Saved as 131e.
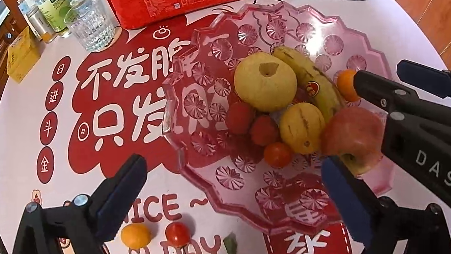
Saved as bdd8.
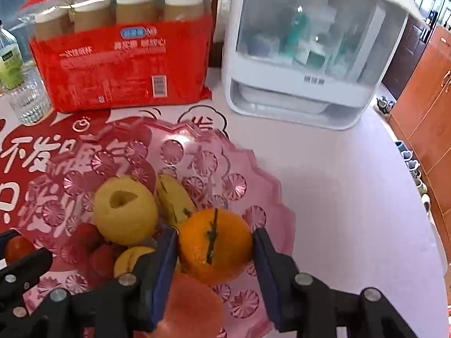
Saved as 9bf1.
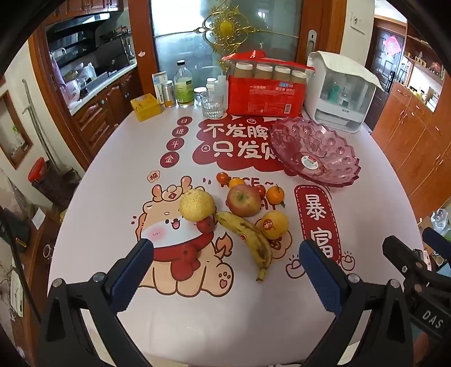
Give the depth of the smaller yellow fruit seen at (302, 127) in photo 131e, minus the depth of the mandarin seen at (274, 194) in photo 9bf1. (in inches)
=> -6.2 in
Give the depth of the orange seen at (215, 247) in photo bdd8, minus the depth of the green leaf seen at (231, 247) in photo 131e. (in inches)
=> -3.3 in
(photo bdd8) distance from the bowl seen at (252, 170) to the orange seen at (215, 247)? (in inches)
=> 6.0 in
